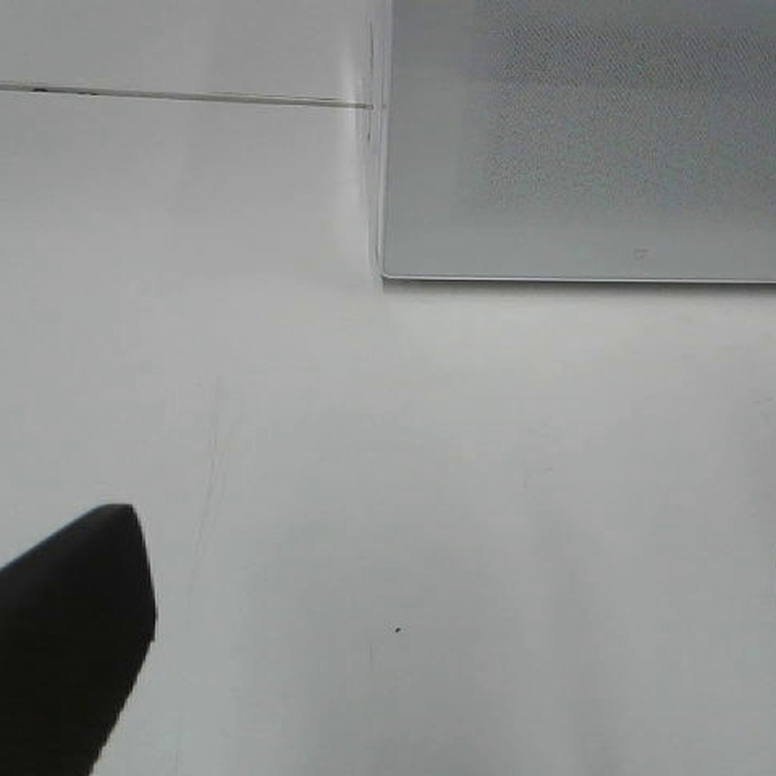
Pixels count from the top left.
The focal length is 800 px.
the microwave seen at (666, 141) horizontal offset from tool tip (centimeters): right: 12.0
the microwave up/down offset (gripper frame) (centimeters): up: 2.1
TCP to the microwave along tool axis (centimeters): 38.3
